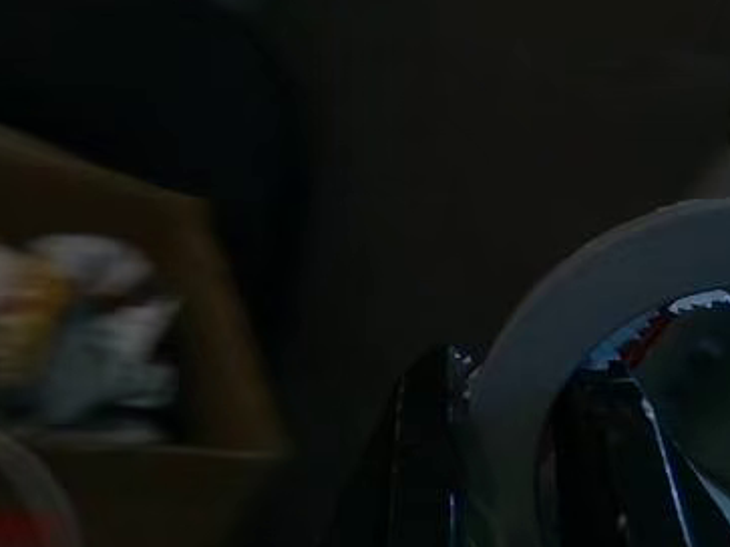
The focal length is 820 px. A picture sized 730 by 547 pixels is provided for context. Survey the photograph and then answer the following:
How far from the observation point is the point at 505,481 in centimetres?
8.6

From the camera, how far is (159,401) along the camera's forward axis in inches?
22.88

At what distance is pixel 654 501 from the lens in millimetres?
72

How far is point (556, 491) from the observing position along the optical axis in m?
0.085

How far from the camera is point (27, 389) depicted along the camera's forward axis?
49.7 centimetres

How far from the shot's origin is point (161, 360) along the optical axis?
1.972 ft

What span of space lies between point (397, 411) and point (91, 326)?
20.31 inches

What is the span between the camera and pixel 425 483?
0.248 feet

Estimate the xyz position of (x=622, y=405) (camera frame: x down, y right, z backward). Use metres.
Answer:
(0.013, 0.026, -0.082)

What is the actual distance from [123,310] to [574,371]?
0.555 meters

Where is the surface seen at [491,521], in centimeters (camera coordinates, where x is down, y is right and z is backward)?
(2.6, 1.4, -8.7)

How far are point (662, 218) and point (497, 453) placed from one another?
0.098 feet

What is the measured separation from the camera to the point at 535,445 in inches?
3.39

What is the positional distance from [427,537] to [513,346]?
0.075 feet

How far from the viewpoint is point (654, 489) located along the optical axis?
7.3 centimetres

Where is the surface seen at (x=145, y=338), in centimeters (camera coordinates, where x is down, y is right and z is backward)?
(4.6, -15.3, -59.7)
